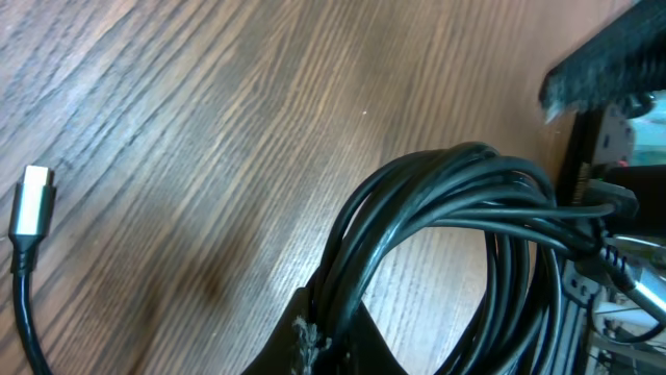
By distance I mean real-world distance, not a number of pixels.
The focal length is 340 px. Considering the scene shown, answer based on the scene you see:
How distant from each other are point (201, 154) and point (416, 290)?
0.171m

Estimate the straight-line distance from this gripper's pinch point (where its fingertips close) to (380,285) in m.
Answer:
0.140

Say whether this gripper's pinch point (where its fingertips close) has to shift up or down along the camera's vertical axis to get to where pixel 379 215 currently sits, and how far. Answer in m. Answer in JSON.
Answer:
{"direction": "up", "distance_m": 0.027}

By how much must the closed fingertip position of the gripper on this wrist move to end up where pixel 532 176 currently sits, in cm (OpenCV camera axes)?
(6.2, -3.7, 0.9)

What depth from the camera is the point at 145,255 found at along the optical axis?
0.161 metres

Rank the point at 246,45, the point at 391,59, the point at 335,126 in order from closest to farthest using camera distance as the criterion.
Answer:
the point at 246,45 → the point at 335,126 → the point at 391,59

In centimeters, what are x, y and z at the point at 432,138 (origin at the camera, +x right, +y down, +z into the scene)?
(7.4, -3.8, 25.4)

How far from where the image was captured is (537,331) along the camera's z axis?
0.113 m

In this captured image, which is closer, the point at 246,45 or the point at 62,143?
the point at 62,143

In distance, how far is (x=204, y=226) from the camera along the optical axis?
0.572ft

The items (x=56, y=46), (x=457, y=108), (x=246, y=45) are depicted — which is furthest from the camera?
(x=457, y=108)

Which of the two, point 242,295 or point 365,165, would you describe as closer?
point 242,295

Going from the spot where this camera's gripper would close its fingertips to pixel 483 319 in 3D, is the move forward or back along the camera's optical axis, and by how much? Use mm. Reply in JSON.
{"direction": "forward", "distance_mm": 23}

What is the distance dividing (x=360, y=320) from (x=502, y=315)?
0.070 meters

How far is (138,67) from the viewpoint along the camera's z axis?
0.161m

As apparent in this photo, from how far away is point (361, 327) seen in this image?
0.231 ft

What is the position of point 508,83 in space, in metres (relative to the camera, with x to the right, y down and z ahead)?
(0.156, -0.093, 0.301)

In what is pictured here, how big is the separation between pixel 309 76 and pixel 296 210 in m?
0.082

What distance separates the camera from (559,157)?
336 mm

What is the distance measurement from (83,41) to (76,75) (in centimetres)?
1.6

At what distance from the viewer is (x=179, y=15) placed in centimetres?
17.0

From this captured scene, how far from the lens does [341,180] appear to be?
215 millimetres

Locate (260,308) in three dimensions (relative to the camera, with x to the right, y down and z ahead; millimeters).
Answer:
(-41, 67, 188)

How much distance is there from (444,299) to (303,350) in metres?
0.216

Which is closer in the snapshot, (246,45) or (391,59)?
(246,45)

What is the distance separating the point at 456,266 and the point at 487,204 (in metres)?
0.182

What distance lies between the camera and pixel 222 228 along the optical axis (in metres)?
0.179
